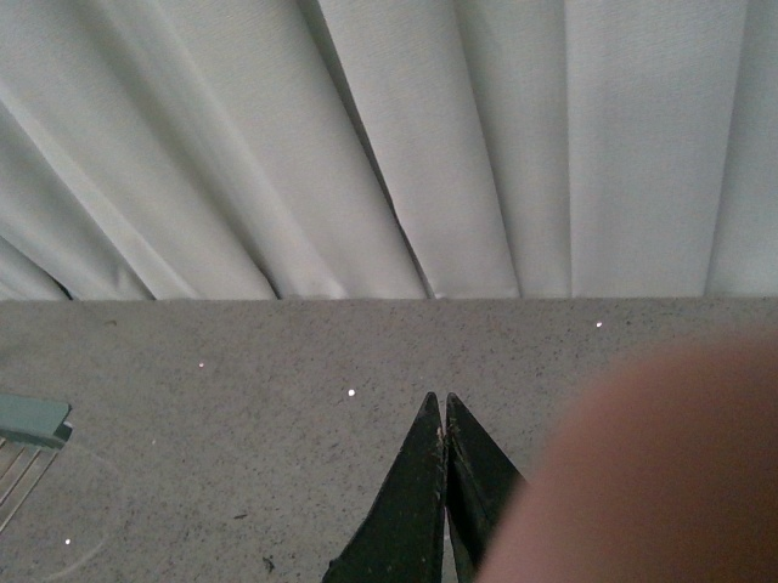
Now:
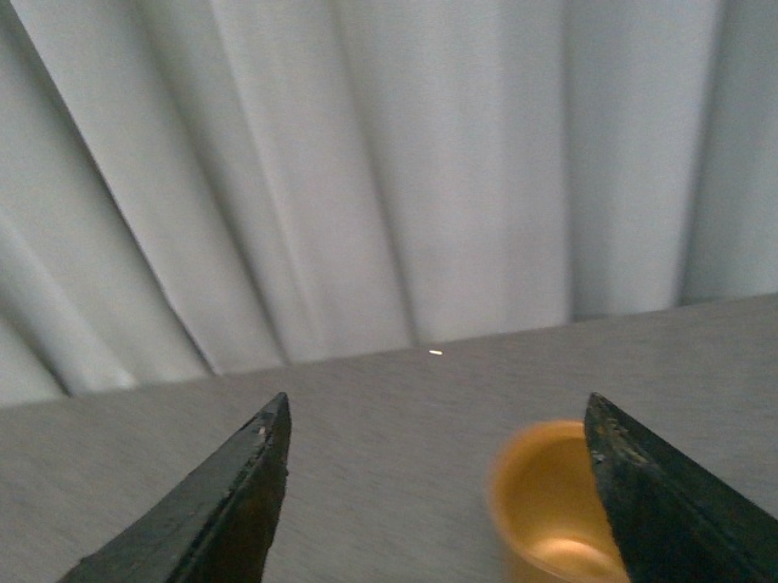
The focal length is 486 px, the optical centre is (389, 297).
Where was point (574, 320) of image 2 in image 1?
out of view
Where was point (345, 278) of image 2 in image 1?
[641, 204]
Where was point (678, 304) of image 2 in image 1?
out of view
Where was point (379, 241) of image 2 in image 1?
[714, 152]
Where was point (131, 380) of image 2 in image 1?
[342, 292]
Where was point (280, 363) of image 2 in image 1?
[512, 294]
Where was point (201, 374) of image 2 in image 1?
[416, 295]
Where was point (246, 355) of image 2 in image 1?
[475, 282]
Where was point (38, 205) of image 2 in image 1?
[256, 97]
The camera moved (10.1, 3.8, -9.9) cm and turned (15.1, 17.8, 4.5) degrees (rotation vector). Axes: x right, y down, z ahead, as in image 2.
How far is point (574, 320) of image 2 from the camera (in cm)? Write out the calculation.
Match in image 1: out of view, so can't triangulate
Depth ≈ 53.4 cm
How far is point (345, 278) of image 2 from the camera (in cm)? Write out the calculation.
Match in image 1: (641, 204)
Lens distortion: small
Corrected for the turn = (641, 204) rotated by (-15.1, -17.8, -4.5) degrees = (466, 325)
Shift in x = 466 - 345 = 121 px
Pixels from centre = 466 - 389 = 77 px
Depth = (focal length * move right - pixels from centre * move ahead) / shift = (486 * 10.1 - 77 * (-9.9)) / 121 = (4908.6 - (-762.3)) / 121 = 5670.9 / 121 = 46.9 cm
